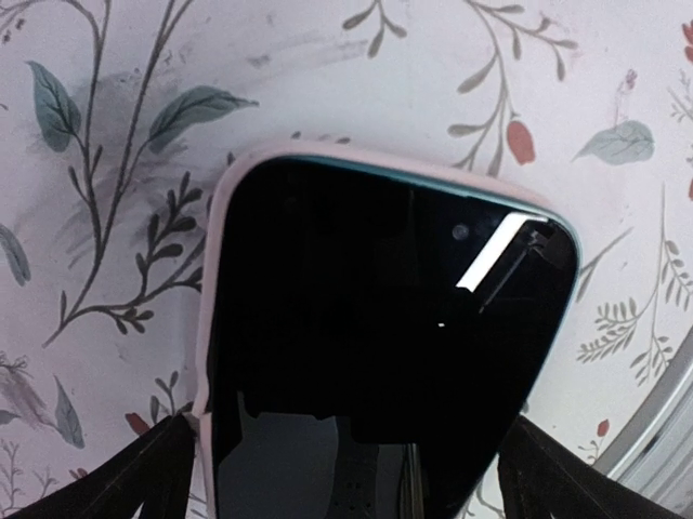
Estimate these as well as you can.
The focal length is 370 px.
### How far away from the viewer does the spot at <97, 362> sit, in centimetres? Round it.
9 centimetres

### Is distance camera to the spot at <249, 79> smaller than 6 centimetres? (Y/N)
N

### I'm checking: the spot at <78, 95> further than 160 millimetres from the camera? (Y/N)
N

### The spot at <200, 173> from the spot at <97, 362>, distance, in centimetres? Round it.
7 centimetres

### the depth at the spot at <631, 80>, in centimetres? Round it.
7 centimetres

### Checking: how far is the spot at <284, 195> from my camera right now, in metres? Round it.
0.06 metres

